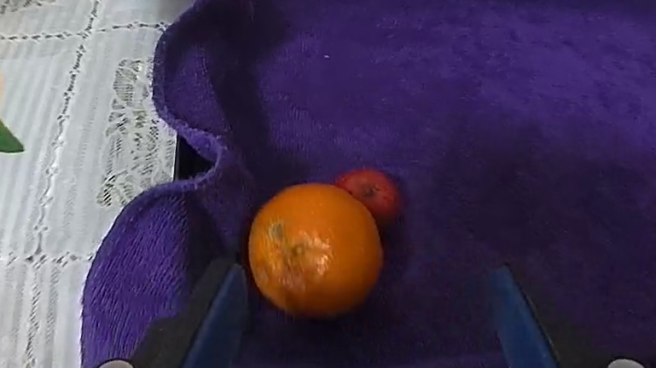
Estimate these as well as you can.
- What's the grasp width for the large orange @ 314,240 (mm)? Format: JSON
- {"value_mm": 41}
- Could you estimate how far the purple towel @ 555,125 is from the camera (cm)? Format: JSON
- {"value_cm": 23.8}
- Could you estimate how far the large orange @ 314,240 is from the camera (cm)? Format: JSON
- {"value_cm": 15.0}
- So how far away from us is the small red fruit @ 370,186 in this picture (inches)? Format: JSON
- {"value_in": 7.1}
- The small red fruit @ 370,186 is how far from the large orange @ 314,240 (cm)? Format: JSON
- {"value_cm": 3.8}
